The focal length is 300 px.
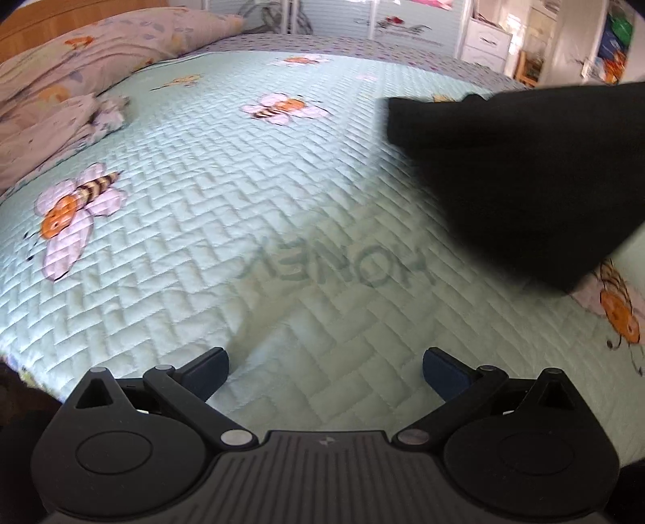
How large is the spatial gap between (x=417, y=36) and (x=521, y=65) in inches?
83.07

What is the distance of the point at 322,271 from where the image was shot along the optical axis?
20.4 cm

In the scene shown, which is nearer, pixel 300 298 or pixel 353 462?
pixel 353 462

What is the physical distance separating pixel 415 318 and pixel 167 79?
78.9 cm

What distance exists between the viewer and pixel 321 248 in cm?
21.8

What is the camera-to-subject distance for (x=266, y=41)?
1.001 meters

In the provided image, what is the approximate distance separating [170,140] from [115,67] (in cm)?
63.0

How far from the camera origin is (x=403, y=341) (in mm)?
173

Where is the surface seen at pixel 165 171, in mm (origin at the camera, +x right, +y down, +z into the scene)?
(-173, -115, 277)

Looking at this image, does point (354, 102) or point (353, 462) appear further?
point (354, 102)

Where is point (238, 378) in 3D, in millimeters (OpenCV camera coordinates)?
(-47, 54, 152)

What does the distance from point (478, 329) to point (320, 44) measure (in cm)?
124.2

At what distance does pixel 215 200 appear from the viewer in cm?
24.7

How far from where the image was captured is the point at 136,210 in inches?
9.30

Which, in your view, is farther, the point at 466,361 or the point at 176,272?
the point at 176,272

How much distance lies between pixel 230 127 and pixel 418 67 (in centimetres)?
77.6

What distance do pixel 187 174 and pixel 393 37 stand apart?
8.067 feet

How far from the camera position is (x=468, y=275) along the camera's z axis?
0.693ft

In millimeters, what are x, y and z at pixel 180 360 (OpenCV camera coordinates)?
(-84, 47, 155)

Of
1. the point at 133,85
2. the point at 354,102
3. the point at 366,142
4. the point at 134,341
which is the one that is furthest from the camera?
the point at 133,85

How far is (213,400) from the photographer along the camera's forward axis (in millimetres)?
143

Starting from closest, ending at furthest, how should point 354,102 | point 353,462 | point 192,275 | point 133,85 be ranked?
1. point 353,462
2. point 192,275
3. point 354,102
4. point 133,85

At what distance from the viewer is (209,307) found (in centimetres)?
17.9
